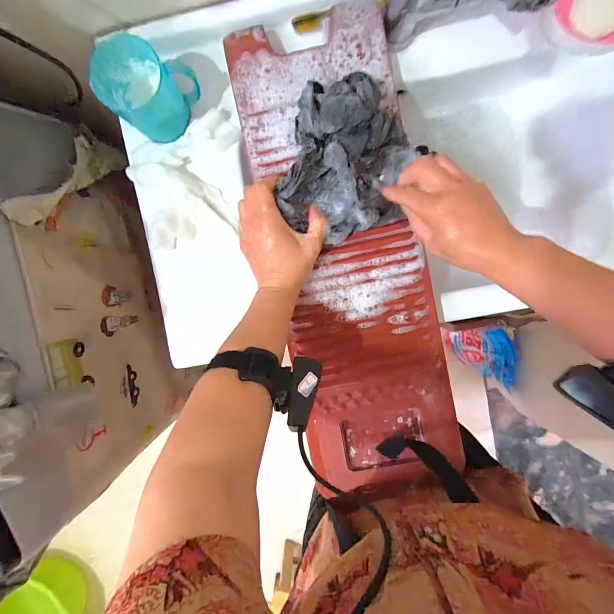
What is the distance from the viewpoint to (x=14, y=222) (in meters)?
0.370

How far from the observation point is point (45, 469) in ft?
1.206

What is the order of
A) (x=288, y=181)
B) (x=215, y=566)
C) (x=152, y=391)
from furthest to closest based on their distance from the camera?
(x=152, y=391) > (x=288, y=181) > (x=215, y=566)

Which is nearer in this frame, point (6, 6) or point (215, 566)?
point (215, 566)

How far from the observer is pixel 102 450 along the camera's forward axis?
0.453 meters

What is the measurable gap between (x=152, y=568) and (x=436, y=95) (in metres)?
0.644

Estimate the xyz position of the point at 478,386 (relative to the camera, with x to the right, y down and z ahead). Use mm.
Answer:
(801, 371, 1478)

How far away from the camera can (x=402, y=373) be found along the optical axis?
426 mm

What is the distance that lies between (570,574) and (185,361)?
1.490 feet

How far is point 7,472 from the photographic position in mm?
317

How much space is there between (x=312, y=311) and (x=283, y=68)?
311 mm

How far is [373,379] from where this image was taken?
42.8 centimetres

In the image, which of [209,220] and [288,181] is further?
[209,220]

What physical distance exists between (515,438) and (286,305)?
1.362 metres

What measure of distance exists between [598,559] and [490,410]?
48.73 inches

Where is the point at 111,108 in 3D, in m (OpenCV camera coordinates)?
(-0.238, -0.242, 0.387)

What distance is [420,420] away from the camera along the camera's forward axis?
1.412 ft

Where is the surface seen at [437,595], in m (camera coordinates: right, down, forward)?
(0.069, 0.154, 0.169)

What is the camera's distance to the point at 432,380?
423 mm

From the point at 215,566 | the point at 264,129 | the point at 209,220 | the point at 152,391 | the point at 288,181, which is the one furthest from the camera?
the point at 152,391

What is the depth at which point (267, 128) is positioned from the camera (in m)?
0.405

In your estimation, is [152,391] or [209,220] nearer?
[209,220]

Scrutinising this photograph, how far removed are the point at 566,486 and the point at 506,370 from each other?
69.4cm
